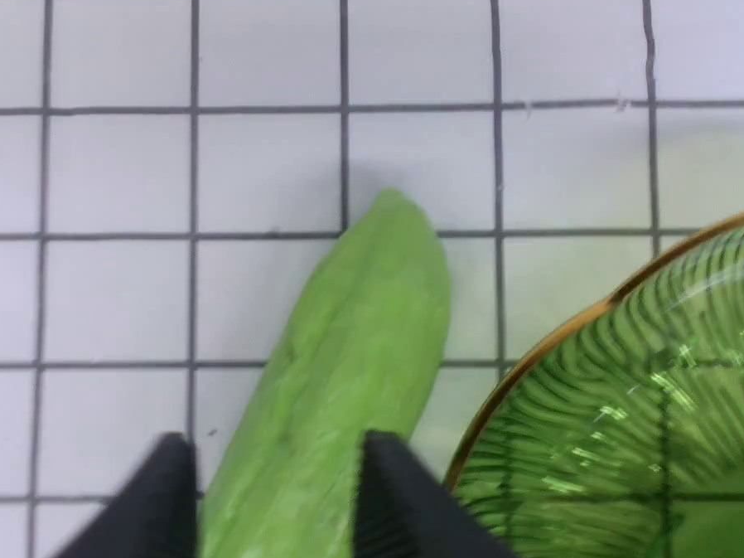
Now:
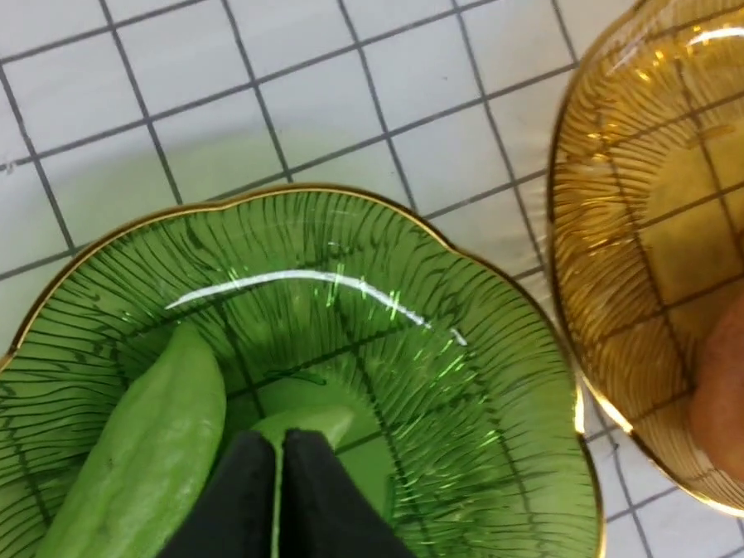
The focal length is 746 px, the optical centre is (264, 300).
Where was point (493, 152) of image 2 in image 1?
out of view
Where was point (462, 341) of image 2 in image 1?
out of view
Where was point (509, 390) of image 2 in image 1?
out of view
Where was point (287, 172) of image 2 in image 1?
out of view
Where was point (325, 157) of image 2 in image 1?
out of view
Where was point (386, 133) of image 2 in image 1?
out of view
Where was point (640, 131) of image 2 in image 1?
out of view
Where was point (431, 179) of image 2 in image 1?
out of view
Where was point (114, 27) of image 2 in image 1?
out of view
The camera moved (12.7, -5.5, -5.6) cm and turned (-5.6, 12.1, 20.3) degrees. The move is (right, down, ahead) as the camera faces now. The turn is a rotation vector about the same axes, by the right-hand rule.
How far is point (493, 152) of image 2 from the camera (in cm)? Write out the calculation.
Same point in image 1: out of view, so can't triangulate
Depth by eye ≈ 32.9 cm
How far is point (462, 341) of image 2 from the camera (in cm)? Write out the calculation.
Same point in image 1: out of view, so can't triangulate
Depth by eye ≈ 31.4 cm
